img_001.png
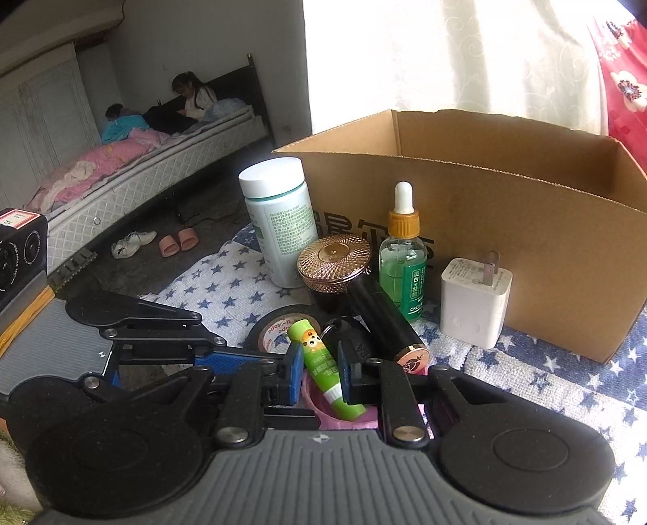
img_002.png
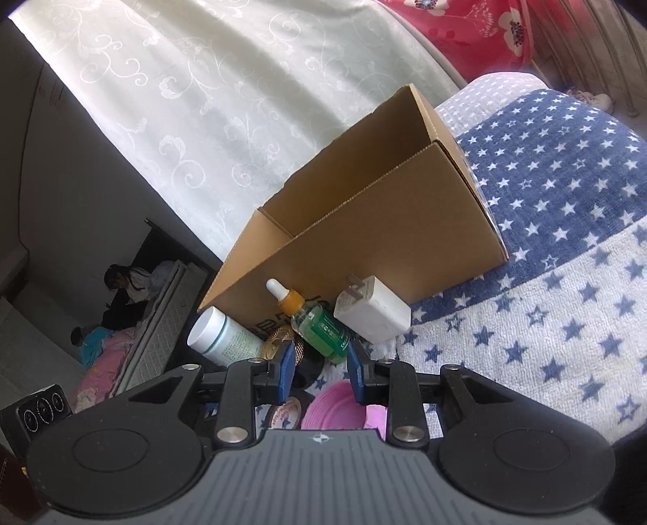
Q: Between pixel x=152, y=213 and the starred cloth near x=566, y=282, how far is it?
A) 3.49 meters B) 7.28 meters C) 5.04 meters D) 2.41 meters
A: D)
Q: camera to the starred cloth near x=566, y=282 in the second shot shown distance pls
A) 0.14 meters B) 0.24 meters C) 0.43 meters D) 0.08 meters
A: A)
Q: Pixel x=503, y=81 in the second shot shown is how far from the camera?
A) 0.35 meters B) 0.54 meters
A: A)
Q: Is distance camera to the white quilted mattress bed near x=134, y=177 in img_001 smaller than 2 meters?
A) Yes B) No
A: A)
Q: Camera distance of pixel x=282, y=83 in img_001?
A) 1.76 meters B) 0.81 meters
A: A)
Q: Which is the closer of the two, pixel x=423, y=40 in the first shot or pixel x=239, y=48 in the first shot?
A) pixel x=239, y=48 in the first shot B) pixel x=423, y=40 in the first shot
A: B)
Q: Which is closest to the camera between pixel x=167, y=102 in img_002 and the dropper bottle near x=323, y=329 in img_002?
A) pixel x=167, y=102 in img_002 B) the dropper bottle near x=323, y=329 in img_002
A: B)
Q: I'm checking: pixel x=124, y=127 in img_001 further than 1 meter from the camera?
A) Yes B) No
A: A)
